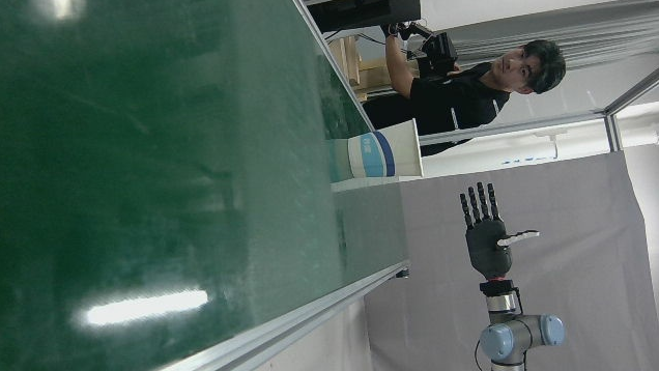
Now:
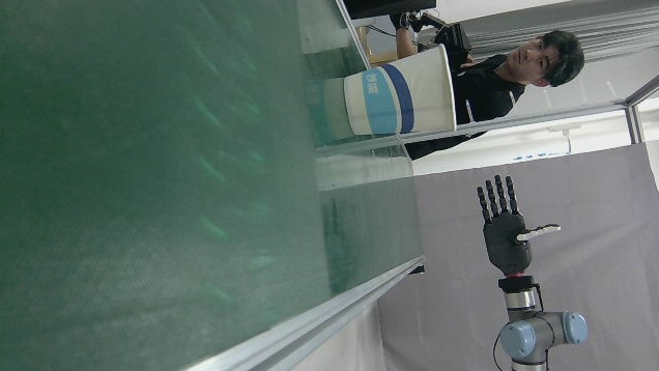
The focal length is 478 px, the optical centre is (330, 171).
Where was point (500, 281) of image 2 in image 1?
[482, 285]
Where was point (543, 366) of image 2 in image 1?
[521, 367]
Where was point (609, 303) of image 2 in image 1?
[589, 305]
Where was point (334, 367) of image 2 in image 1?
[319, 368]
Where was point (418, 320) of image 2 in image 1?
[404, 323]
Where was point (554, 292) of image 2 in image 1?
[536, 295]
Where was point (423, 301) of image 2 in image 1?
[409, 304]
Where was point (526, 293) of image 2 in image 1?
[507, 297]
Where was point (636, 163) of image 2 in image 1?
[615, 170]
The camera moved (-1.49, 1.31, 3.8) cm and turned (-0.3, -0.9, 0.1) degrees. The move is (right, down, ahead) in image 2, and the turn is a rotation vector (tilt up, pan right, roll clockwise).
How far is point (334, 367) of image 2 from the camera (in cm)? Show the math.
In image 1: (319, 368)
Lens distortion: small
Corrected for the turn = (319, 368) rotated by (0.3, 0.9, -0.1) degrees = (327, 365)
Shift in x = 327 - 334 = -7 px, too small to triangulate
Depth by eye ≈ 100.2 cm
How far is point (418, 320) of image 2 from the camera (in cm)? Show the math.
In image 1: (404, 323)
Lens distortion: small
Corrected for the turn = (404, 323) rotated by (0.3, 0.9, -0.1) degrees = (412, 320)
Shift in x = 412 - 418 = -6 px, too small to triangulate
Depth by eye ≈ 164.3 cm
